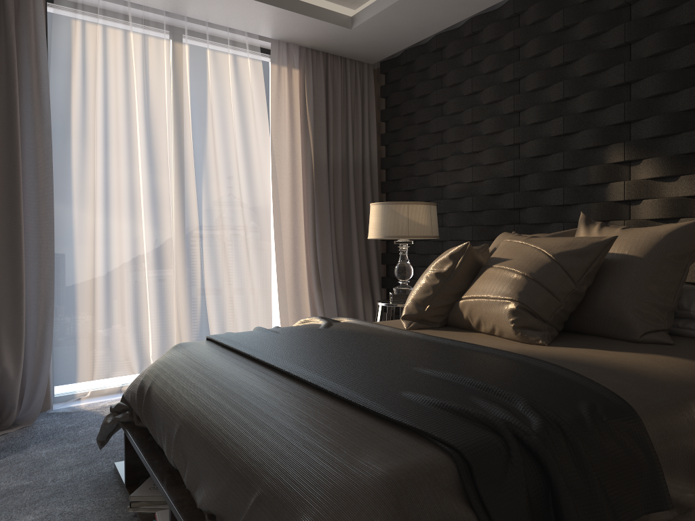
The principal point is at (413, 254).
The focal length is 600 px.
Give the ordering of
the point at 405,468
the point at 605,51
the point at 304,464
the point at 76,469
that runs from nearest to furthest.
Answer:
the point at 405,468
the point at 304,464
the point at 76,469
the point at 605,51

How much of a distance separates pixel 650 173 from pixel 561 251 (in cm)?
95

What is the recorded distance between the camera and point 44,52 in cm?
342

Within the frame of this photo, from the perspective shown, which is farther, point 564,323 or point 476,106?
point 476,106

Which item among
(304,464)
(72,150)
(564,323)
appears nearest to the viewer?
(304,464)

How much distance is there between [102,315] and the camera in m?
3.73

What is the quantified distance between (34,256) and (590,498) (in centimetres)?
328

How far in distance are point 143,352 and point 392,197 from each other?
7.10ft

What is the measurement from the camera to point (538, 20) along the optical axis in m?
3.51

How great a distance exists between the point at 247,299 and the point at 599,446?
134 inches

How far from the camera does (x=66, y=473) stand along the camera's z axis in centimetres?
258

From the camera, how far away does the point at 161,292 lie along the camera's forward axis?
392 centimetres

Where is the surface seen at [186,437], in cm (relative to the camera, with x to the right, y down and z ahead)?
(-65, 53, 171)

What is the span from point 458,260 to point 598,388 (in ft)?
3.48

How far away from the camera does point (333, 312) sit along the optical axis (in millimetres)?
4703

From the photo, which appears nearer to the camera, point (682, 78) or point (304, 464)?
point (304, 464)

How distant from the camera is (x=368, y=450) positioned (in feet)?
4.03

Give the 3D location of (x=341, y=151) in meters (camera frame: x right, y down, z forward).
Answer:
(-0.58, -0.84, 4.85)

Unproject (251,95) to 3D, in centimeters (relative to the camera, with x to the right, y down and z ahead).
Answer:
(-117, -115, 433)

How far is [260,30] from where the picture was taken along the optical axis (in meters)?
4.26

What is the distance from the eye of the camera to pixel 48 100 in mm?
3431

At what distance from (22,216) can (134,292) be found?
79 cm

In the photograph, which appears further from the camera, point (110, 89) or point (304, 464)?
point (110, 89)
